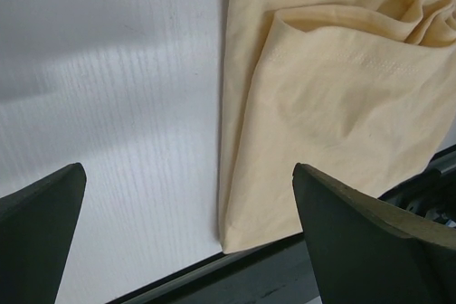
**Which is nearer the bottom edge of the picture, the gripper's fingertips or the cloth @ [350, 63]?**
the gripper's fingertips

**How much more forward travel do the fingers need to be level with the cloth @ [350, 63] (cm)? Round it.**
9 centimeters

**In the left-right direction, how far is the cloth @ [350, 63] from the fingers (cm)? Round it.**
10 centimeters right

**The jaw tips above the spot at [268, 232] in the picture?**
yes

